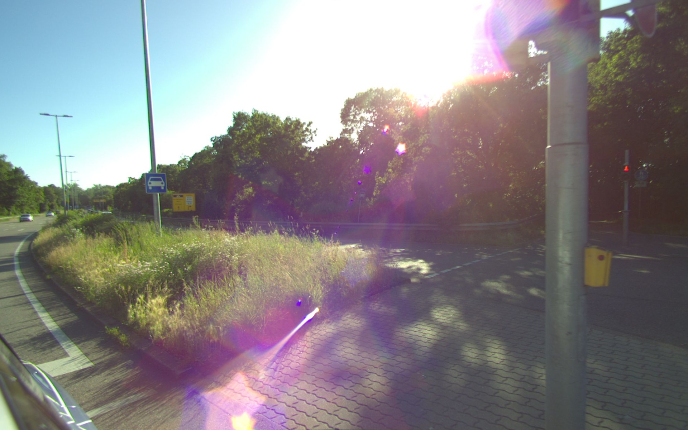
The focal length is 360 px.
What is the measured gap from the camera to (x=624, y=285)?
6022mm

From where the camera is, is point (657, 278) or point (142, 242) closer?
point (657, 278)

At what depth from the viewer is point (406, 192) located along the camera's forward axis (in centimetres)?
1904

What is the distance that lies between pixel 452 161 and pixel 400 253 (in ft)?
28.6

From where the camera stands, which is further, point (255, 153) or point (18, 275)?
point (255, 153)

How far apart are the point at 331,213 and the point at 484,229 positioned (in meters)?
10.9

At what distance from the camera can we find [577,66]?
1.81m

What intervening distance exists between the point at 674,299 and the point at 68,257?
12.5m

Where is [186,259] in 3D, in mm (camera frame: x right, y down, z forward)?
(-2840, 841, 6684)

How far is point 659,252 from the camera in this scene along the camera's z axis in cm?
1124

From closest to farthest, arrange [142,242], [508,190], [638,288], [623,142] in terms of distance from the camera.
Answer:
1. [638,288]
2. [142,242]
3. [508,190]
4. [623,142]

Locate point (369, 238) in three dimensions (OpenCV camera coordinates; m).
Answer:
(1.65, 1.27, 19.08)

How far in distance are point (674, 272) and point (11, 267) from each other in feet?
58.4

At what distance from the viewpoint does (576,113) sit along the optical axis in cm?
180

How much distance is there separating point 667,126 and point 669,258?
11.5 metres

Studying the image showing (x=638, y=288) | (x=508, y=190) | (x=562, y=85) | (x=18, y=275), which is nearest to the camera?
(x=562, y=85)

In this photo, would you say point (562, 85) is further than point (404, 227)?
No

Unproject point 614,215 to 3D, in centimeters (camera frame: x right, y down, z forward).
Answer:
(2141, 17, 2776)

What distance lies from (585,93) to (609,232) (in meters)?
19.0

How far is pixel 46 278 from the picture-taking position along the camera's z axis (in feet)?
29.0

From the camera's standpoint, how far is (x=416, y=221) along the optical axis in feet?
59.5

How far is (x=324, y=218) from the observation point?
24.3m

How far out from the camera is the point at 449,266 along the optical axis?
28.7ft
